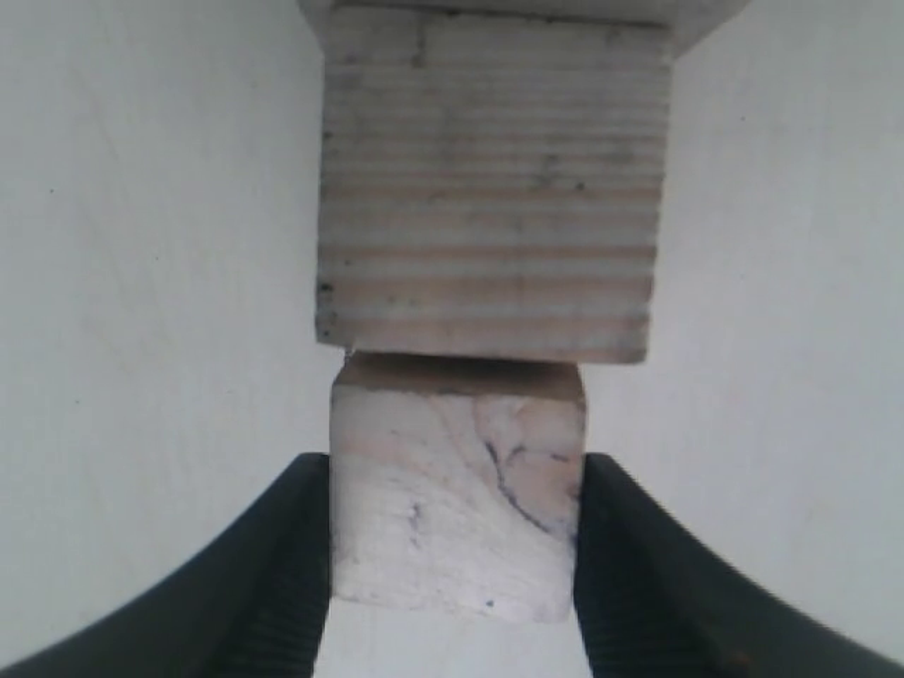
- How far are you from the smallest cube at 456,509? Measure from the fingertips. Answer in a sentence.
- That's about 2.8cm.
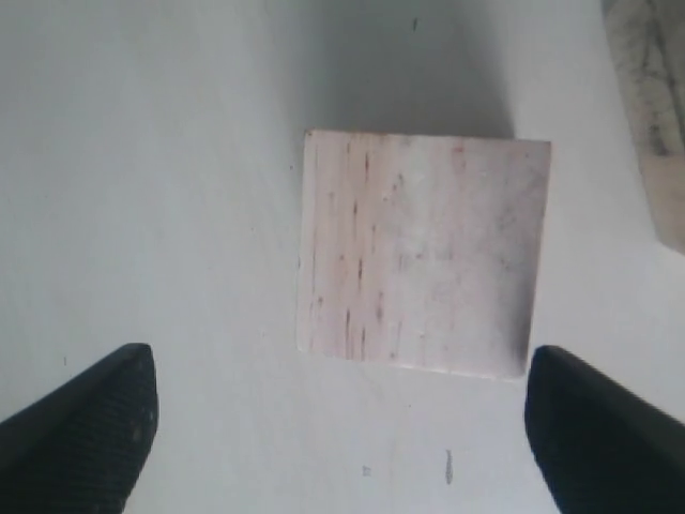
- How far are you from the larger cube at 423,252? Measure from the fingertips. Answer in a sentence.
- That's about 3.7cm.
